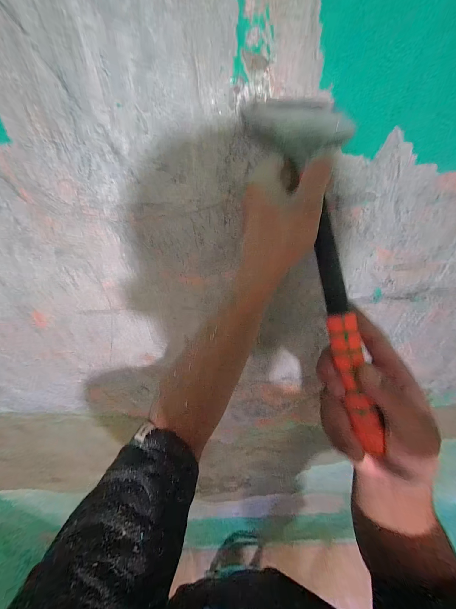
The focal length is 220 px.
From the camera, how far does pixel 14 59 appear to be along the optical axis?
18.9 centimetres

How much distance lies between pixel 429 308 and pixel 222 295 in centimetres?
34.8

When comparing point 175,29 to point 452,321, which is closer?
point 175,29

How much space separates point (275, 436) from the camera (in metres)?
0.632

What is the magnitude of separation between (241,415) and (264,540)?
1.626m

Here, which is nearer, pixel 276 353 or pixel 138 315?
pixel 138 315

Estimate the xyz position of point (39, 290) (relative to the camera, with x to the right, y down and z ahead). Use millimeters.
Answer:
(-281, -21, 324)

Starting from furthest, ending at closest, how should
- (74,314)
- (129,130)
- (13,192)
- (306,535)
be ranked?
(306,535) > (74,314) > (13,192) > (129,130)

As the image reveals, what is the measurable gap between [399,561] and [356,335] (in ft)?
1.022

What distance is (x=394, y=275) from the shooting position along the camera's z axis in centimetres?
32.1

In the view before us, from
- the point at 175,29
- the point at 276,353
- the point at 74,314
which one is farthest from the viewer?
the point at 276,353

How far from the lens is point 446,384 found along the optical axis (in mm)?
495

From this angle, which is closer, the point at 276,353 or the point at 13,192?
the point at 13,192

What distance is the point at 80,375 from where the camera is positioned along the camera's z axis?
0.435m

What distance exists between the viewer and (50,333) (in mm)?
365

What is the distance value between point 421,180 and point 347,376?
0.812 feet

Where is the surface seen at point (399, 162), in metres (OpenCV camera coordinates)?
(0.190, -0.158, 0.241)

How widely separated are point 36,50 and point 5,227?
0.606ft

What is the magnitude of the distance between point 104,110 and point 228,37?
0.424ft

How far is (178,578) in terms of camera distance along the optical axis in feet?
4.486

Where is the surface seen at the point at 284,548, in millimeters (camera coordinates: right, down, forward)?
(375, 1607, 1433)

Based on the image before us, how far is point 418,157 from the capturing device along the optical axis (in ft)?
0.789

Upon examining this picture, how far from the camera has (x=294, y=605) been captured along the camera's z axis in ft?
1.090
